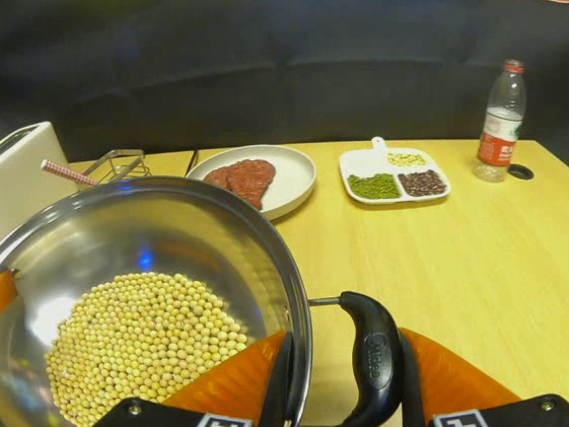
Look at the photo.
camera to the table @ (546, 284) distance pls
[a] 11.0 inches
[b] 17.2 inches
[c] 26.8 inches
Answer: a
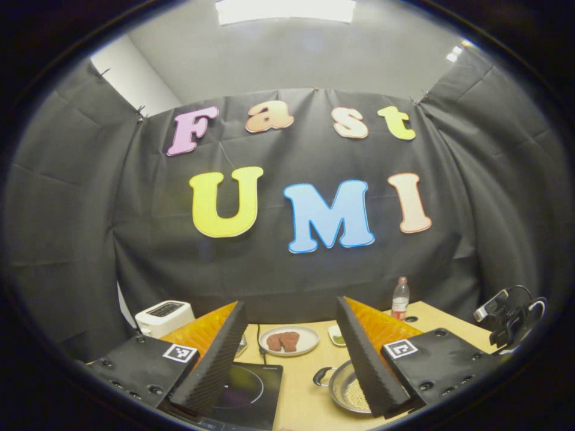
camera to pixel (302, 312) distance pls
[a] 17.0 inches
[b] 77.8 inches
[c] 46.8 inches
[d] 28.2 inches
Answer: d
